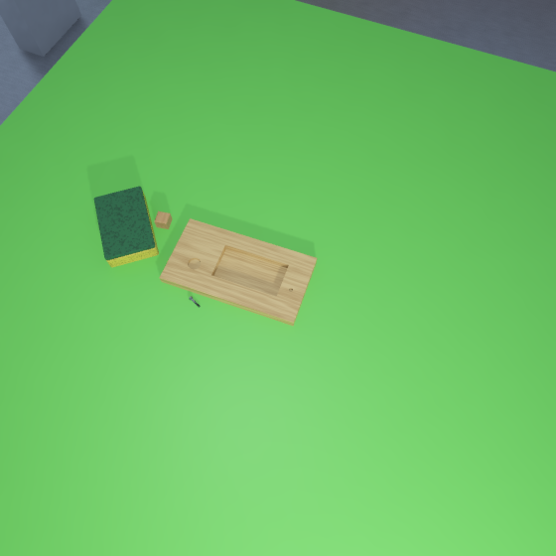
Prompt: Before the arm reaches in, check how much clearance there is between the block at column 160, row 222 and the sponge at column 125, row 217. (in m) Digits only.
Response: 0.005

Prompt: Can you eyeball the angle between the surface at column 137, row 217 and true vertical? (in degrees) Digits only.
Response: 90

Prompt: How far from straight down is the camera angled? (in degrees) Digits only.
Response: 26

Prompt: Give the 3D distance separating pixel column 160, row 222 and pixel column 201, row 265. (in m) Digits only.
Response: 0.088

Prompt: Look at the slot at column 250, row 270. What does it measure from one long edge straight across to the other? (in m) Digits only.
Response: 0.048

